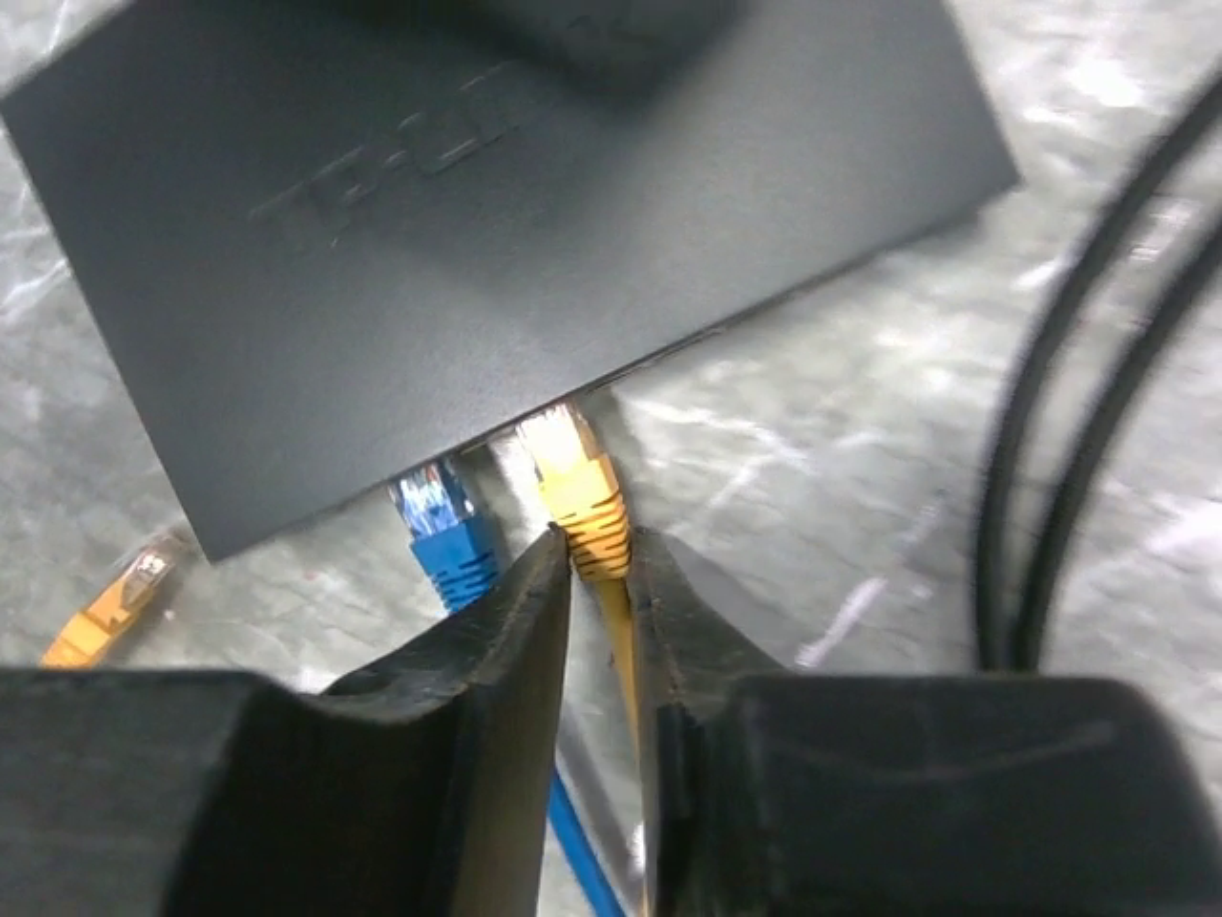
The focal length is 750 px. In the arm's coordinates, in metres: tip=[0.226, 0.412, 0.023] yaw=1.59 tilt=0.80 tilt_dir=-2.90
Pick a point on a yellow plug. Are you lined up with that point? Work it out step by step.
Yellow plug: pixel (583, 501)
Going straight down, the gripper lands at: (598, 547)
Offset right in the image ~ -0.001 m
Offset up in the image ~ 0.010 m
Image right, in the arm's axes = (cos(yaw), sin(yaw)) = (cos(1.59), sin(1.59)) = (-0.019, 1.000)
Image up, in the arm's axes = (-sin(yaw), cos(yaw)) = (-1.000, -0.019)
Move = offset right * image right + offset up * image up = -0.001 * (-0.019, 1.000) + 0.010 * (-1.000, -0.019) = (-0.010, -0.001) m
Target = tip + move = (0.226, 0.412) + (-0.010, -0.001) = (0.216, 0.411) m
Distance to move = sqrt((-0.010)**2 + (-0.001)**2) = 0.010 m
Lined up (within 0.02 m)? 0.010 < 0.02, so yes
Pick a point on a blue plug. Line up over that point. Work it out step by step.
Blue plug: pixel (443, 526)
Going straight down, the gripper lands at: (598, 547)
Offset right in the image ~ -0.028 m
Offset up in the image ~ 0.005 m
Image right, in the arm's axes = (cos(yaw), sin(yaw)) = (cos(1.59), sin(1.59)) = (-0.019, 1.000)
Image up, in the arm's axes = (-sin(yaw), cos(yaw)) = (-1.000, -0.019)
Move = offset right * image right + offset up * image up = -0.028 * (-0.019, 1.000) + 0.005 * (-1.000, -0.019) = (-0.004, -0.028) m
Target = tip + move = (0.226, 0.412) + (-0.004, -0.028) = (0.222, 0.384) m
Distance to move = sqrt((-0.004)**2 + (-0.028)**2) = 0.028 m
Lined up already (within 0.02 m)? 0.028 >= 0.02, so no
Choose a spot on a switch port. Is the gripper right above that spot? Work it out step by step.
Switch port: pixel (554, 413)
Going straight down, the gripper lands at: (598, 547)
Offset right in the image ~ -0.005 m
Offset up in the image ~ 0.026 m
Image right, in the arm's axes = (cos(yaw), sin(yaw)) = (cos(1.59), sin(1.59)) = (-0.019, 1.000)
Image up, in the arm's axes = (-sin(yaw), cos(yaw)) = (-1.000, -0.019)
Move = offset right * image right + offset up * image up = -0.005 * (-0.019, 1.000) + 0.026 * (-1.000, -0.019) = (-0.026, -0.005) m
Target = tip + move = (0.226, 0.412) + (-0.026, -0.005) = (0.200, 0.407) m
Distance to move = sqrt((-0.026)**2 + (-0.005)**2) = 0.026 m
Lined up (within 0.02 m)? 0.026 >= 0.02, so no
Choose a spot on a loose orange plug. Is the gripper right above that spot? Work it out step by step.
Loose orange plug: pixel (115, 602)
Going straight down, the gripper lands at: (598, 547)
Offset right in the image ~ -0.114 m
Offset up in the image ~ -0.018 m
Image right, in the arm's axes = (cos(yaw), sin(yaw)) = (cos(1.59), sin(1.59)) = (-0.019, 1.000)
Image up, in the arm's axes = (-sin(yaw), cos(yaw)) = (-1.000, -0.019)
Move = offset right * image right + offset up * image up = -0.114 * (-0.019, 1.000) + (-0.018) * (-1.000, -0.019) = (0.020, -0.114) m
Target = tip + move = (0.226, 0.412) + (0.020, -0.114) = (0.246, 0.298) m
Distance to move = sqrt(0.020**2 + (-0.114)**2) = 0.116 m
Lined up (within 0.02 m)? 0.116 >= 0.02, so no
